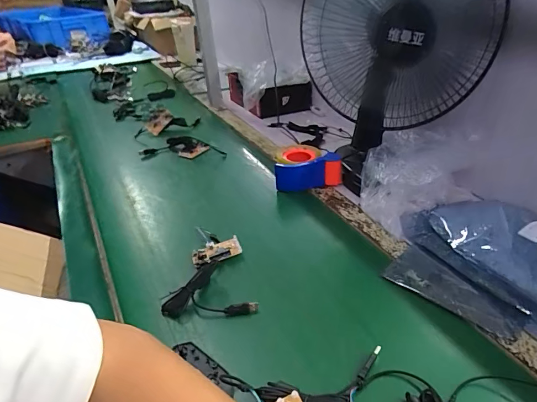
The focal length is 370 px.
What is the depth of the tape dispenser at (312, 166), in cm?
79.7
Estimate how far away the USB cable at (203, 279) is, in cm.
52.1
